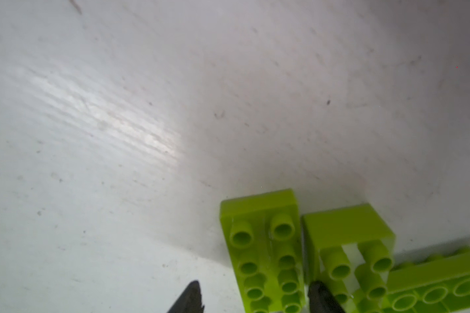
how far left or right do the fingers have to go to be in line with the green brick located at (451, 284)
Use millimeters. 102 millimeters right
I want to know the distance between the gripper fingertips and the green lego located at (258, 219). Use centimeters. 3.2 centimeters
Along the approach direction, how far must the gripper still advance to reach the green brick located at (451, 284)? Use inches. 0.5 inches
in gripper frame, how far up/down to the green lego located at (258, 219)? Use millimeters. 31 millimeters up
